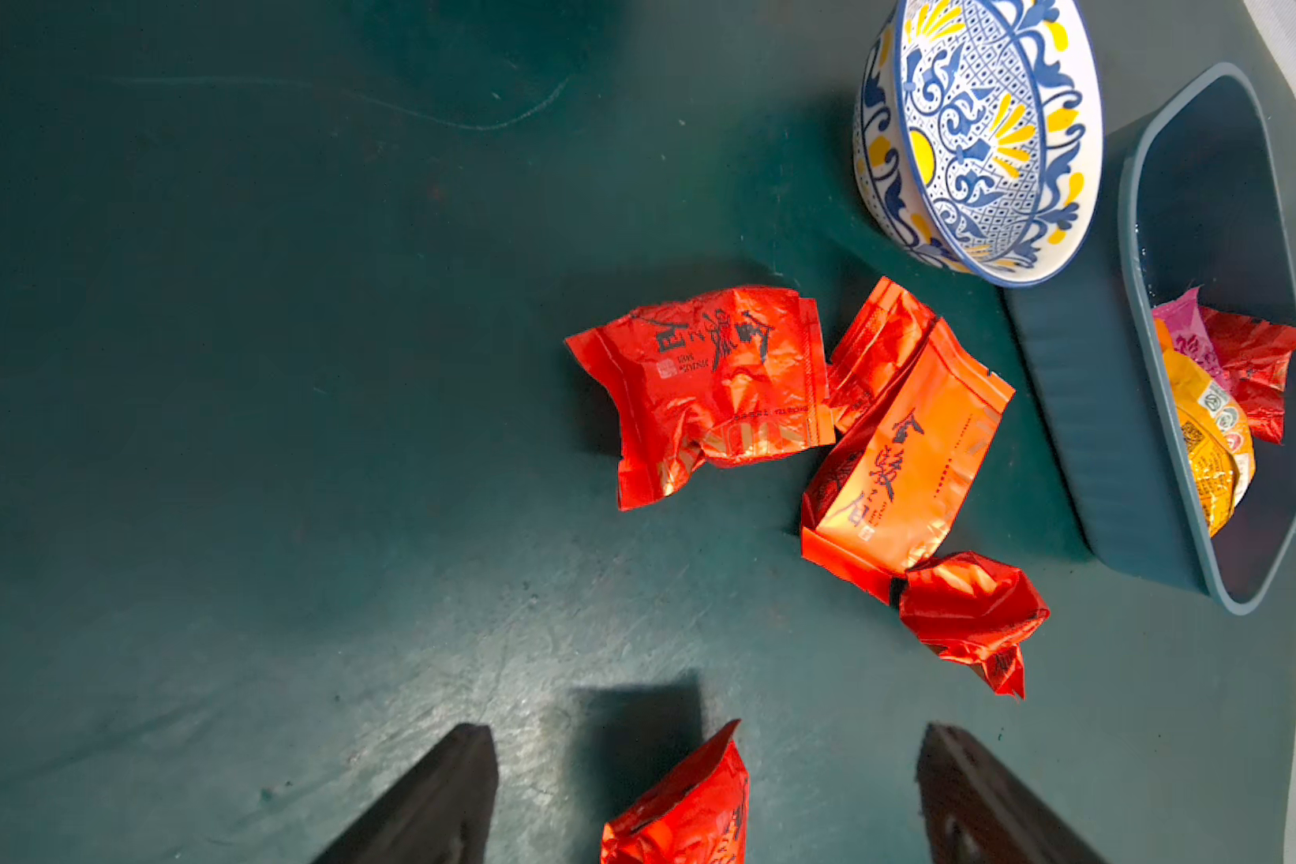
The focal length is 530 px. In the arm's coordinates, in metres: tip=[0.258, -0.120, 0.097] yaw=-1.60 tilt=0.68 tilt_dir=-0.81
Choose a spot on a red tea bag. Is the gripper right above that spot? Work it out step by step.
Red tea bag: at (672, 846)
Going straight down, the gripper lands at: (577, 624)
Error right in the image ≈ 0.019 m
Error up in the image ≈ -0.055 m
Image right, in the arm's axes = (cos(yaw), sin(yaw)) = (cos(-1.60), sin(-1.60)) = (-0.029, -1.000)
Image up, in the arm's axes = (-sin(yaw), cos(yaw)) = (1.000, -0.029)
Move = error right × image right + error up × image up = 0.019 × (-0.029, -1.000) + (-0.055) × (1.000, -0.029) = (-0.056, -0.017) m
Target = tip + move = (0.258, -0.120) + (-0.056, -0.017) = (0.202, -0.137) m
Length of the move = √((-0.056)² + (-0.017)²) = 0.059 m
Lined up (within 0.02 m)? 0.059 ≥ 0.02, so no
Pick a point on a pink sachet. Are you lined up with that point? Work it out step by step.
Pink sachet: at (1178, 313)
Going straight down, the gripper lands at: (577, 624)
Error right in the image ≈ 0.320 m
Error up in the image ≈ 0.123 m
Image right, in the arm's axes = (cos(yaw), sin(yaw)) = (cos(-1.60), sin(-1.60)) = (-0.029, -1.000)
Image up, in the arm's axes = (-sin(yaw), cos(yaw)) = (1.000, -0.029)
Move = error right × image right + error up × image up = 0.320 × (-0.029, -1.000) + 0.123 × (1.000, -0.029) = (0.114, -0.324) m
Target = tip + move = (0.258, -0.120) + (0.114, -0.324) = (0.372, -0.444) m
Length of the move = √(0.114² + (-0.324)²) = 0.343 m
Lined up (within 0.02 m)? 0.343 ≥ 0.02, so no
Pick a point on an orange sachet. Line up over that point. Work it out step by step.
Orange sachet: at (883, 498)
Going straight down, the gripper lands at: (577, 624)
Error right in the image ≈ 0.110 m
Error up in the image ≈ 0.036 m
Image right, in the arm's axes = (cos(yaw), sin(yaw)) = (cos(-1.60), sin(-1.60)) = (-0.029, -1.000)
Image up, in the arm's axes = (-sin(yaw), cos(yaw)) = (1.000, -0.029)
Move = error right × image right + error up × image up = 0.110 × (-0.029, -1.000) + 0.036 × (1.000, -0.029) = (0.033, -0.111) m
Target = tip + move = (0.258, -0.120) + (0.033, -0.111) = (0.291, -0.231) m
Length of the move = √(0.033² + (-0.111)²) = 0.116 m
Lined up before the move (within 0.02 m)? 0.116 ≥ 0.02, so no
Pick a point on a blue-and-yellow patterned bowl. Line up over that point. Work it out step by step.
Blue-and-yellow patterned bowl: at (978, 110)
Going straight down, the gripper lands at: (577, 624)
Error right in the image ≈ 0.169 m
Error up in the image ≈ 0.192 m
Image right, in the arm's axes = (cos(yaw), sin(yaw)) = (cos(-1.60), sin(-1.60)) = (-0.029, -1.000)
Image up, in the arm's axes = (-sin(yaw), cos(yaw)) = (1.000, -0.029)
Move = error right × image right + error up × image up = 0.169 × (-0.029, -1.000) + 0.192 × (1.000, -0.029) = (0.187, -0.175) m
Target = tip + move = (0.258, -0.120) + (0.187, -0.175) = (0.445, -0.295) m
Length of the move = √(0.187² + (-0.175)²) = 0.256 m
Lined up before the move (within 0.02 m)? 0.256 ≥ 0.02, so no
